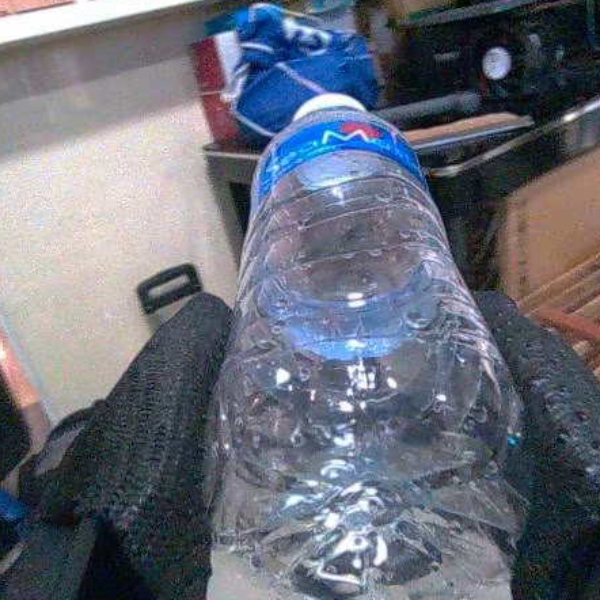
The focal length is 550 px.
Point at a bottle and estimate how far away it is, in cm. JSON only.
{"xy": [367, 422], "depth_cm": 7.1}
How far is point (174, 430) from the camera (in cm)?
6.7
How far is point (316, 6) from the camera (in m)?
1.08
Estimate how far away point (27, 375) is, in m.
1.12
